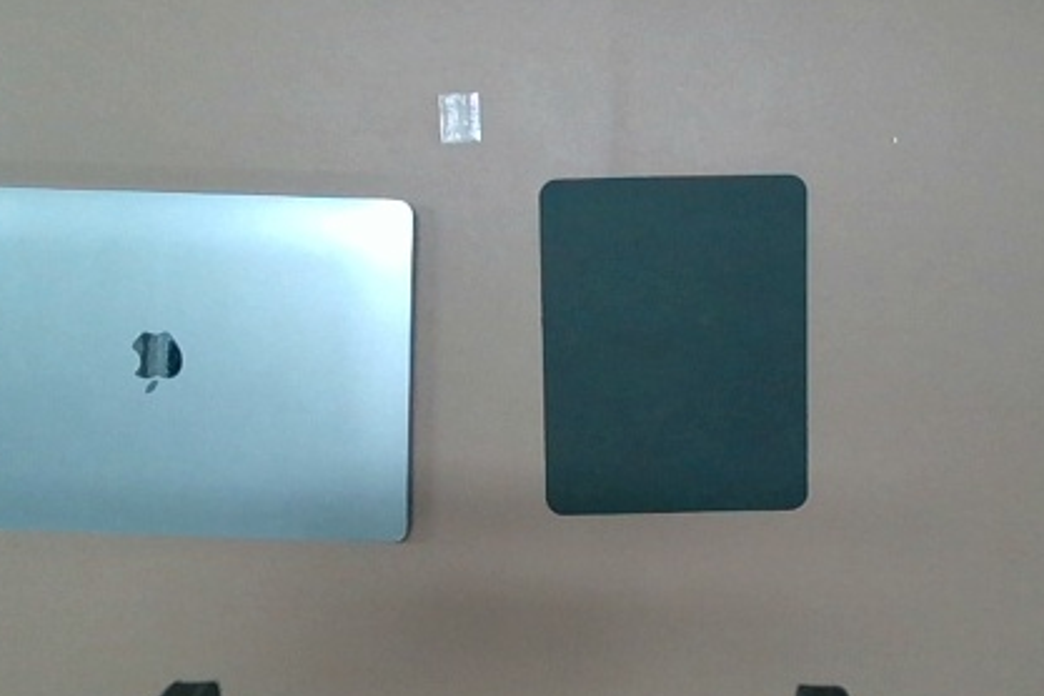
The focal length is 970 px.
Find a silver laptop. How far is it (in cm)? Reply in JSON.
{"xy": [148, 361], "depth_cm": 58.8}
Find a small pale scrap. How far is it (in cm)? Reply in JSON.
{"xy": [459, 106], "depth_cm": 58.4}
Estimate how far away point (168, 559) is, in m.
0.60
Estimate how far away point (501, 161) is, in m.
0.59
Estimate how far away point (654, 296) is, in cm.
59.3
